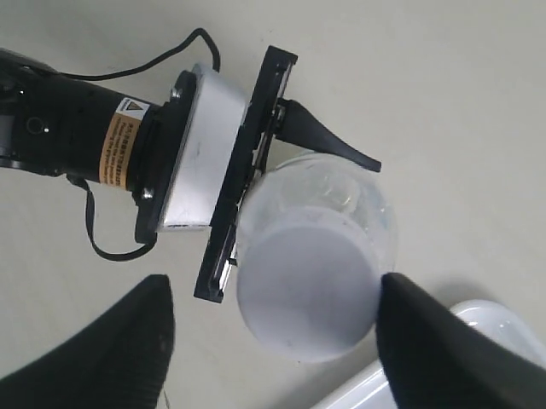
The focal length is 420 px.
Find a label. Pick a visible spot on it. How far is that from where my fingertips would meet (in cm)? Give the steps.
Where the fingertips would meet: at (277, 305), depth: about 12.0 cm
Label: at (130, 114), depth: about 24.1 cm
Forward = object depth - fingertip depth = 24.1 - 12.0 = 12.1 cm
Right of the fingertips: about -8.2 cm
Down from the fingertips: about -7.5 cm
Straight-line distance = sqrt(forward^2 + right^2 + down^2) = sqrt(12.1^2 + (-8.2)^2 + (-7.5)^2) = 16.4 cm
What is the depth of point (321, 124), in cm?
25.2
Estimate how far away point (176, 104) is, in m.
0.18
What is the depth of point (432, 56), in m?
0.36
